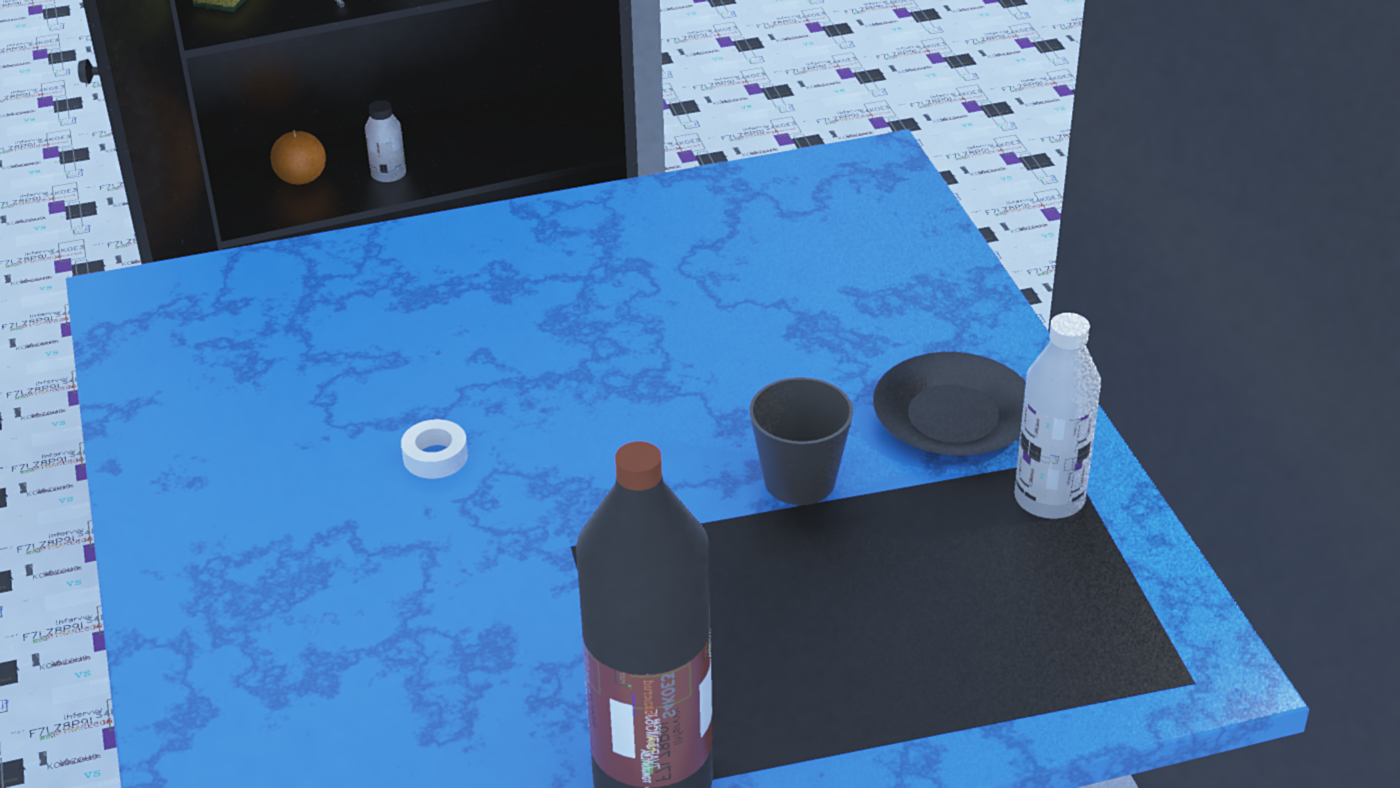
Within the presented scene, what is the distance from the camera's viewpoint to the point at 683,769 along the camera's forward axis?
150.4cm

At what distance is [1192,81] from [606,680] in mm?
915

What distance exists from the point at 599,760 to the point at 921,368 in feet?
1.81

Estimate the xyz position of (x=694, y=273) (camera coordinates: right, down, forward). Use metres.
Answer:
(-0.005, -0.115, 2.046)

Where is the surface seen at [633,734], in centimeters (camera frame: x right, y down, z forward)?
(-4.6, 23.4, 147.2)

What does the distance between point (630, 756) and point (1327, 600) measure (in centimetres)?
78.0

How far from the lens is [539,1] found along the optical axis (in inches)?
120.08

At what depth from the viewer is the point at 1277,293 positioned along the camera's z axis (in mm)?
1934

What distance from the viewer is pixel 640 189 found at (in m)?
2.16

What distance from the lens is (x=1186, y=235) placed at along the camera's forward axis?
2.09 m

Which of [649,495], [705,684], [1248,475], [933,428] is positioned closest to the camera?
[649,495]

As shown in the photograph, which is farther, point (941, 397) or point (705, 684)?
point (941, 397)

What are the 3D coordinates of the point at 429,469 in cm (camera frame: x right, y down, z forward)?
(-23.0, 6.4, 181.8)

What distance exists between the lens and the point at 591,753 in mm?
1535

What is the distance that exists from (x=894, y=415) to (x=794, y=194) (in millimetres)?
368

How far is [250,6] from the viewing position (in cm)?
274.8

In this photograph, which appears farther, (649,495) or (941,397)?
(941,397)

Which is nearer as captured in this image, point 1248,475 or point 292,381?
point 292,381

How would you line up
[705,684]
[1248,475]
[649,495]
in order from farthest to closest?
[1248,475], [705,684], [649,495]

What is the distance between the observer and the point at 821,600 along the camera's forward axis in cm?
170.2

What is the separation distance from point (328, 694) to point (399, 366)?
1.314 feet

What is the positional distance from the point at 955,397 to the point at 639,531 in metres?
0.58

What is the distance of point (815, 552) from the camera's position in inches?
68.69
